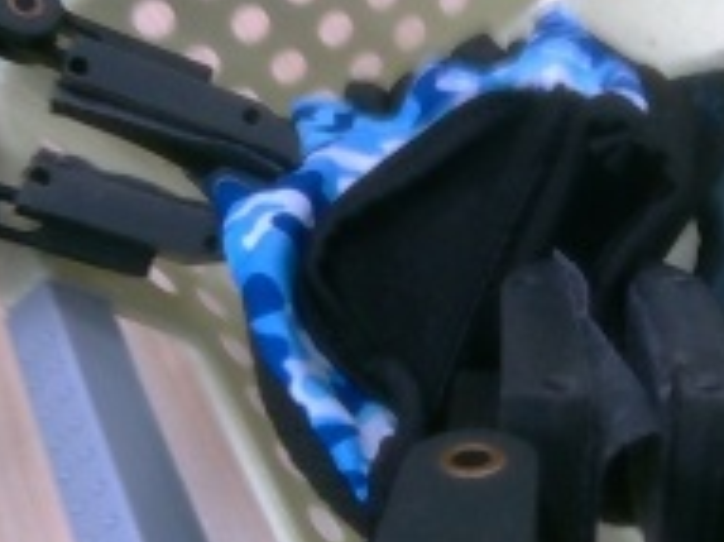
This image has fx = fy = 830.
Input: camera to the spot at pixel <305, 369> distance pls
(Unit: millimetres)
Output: about 92 millimetres
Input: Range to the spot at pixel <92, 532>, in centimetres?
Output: about 12.3 centimetres
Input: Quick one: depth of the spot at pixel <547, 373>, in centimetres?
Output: about 7.4 centimetres
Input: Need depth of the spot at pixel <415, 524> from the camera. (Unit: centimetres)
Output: about 6.1 centimetres
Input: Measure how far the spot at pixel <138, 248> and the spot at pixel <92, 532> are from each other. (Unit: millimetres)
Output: about 48 millimetres
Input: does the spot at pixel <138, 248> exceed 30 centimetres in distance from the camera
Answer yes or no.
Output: no
